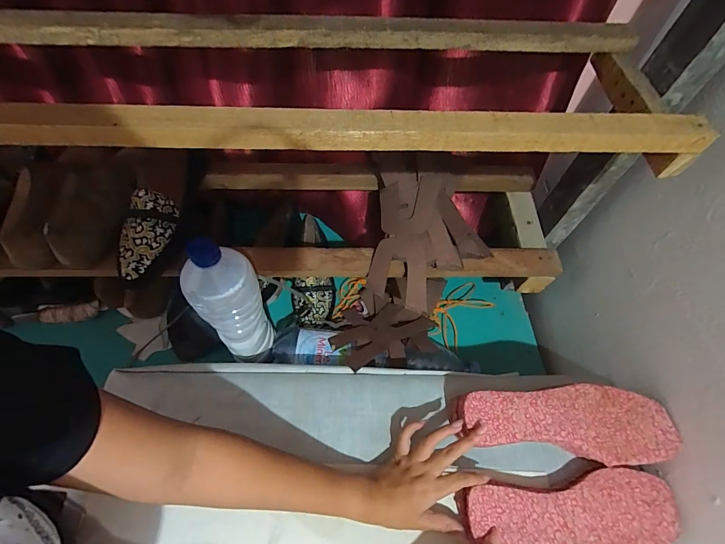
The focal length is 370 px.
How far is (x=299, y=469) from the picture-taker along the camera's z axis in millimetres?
368

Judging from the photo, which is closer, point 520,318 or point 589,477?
point 589,477

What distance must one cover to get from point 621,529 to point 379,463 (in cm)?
27.1

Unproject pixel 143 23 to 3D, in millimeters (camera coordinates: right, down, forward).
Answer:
(-223, -253, 374)

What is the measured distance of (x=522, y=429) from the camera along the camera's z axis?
1.393 ft

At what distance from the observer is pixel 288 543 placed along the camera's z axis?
405 millimetres

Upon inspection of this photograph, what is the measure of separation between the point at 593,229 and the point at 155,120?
0.599 meters

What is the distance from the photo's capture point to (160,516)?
403 mm

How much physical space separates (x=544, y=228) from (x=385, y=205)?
26.3cm

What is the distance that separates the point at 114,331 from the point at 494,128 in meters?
0.683

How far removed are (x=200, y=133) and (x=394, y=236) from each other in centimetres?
29.7

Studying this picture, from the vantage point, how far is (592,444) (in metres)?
0.419

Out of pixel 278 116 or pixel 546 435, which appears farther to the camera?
pixel 546 435

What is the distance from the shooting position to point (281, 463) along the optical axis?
36.0 cm

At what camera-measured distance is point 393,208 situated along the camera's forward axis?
54.7 centimetres

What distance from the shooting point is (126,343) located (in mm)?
651

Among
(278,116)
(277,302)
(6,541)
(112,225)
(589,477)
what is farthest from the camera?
(277,302)

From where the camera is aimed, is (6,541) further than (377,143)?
No

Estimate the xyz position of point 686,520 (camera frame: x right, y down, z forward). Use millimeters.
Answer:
(362, 277, 412)

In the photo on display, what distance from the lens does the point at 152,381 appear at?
477 millimetres

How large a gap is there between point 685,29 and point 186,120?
0.465m

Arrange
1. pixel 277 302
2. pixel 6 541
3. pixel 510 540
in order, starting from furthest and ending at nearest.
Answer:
1. pixel 277 302
2. pixel 510 540
3. pixel 6 541

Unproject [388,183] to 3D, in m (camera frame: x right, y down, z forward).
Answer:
(0.039, -0.134, 0.558)
